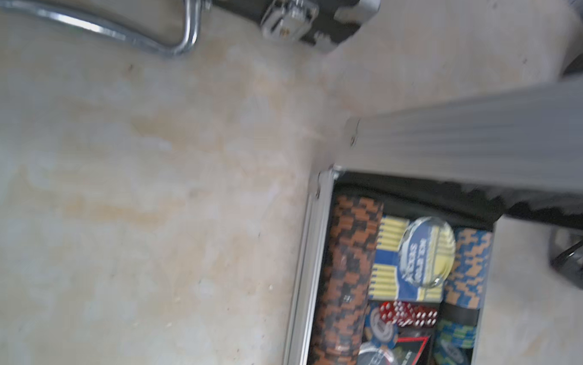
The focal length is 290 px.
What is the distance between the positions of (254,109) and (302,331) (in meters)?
0.15

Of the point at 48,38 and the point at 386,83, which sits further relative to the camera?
the point at 386,83

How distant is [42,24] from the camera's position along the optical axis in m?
0.17

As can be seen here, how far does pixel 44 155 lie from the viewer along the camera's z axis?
0.17m

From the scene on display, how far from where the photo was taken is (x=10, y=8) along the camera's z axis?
16.0cm

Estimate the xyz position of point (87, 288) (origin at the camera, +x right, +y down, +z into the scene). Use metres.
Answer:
(-0.117, 0.058, 0.171)

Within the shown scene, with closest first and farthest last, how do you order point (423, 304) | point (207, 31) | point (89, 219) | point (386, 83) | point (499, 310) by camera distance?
point (89, 219)
point (207, 31)
point (423, 304)
point (386, 83)
point (499, 310)

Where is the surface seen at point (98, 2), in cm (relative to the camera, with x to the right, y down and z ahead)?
(-10.6, -9.2, 17.6)

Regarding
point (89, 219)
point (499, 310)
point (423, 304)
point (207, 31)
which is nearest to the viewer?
point (89, 219)

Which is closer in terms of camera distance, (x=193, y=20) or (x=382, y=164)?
(x=382, y=164)

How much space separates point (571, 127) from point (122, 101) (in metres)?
0.21

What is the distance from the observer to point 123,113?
180 mm

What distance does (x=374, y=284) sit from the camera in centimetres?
21.6

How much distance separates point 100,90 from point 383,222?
0.20 m

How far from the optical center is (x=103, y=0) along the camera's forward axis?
177 millimetres

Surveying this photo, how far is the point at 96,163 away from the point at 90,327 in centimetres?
8.9

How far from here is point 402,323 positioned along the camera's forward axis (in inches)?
9.07

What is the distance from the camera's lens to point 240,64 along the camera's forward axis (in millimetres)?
207

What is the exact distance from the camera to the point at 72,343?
0.17 meters

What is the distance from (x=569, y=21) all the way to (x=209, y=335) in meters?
0.59

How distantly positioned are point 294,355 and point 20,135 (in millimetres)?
203

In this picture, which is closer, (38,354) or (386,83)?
(38,354)

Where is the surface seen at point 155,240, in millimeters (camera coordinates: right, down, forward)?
(-85, 35, 185)
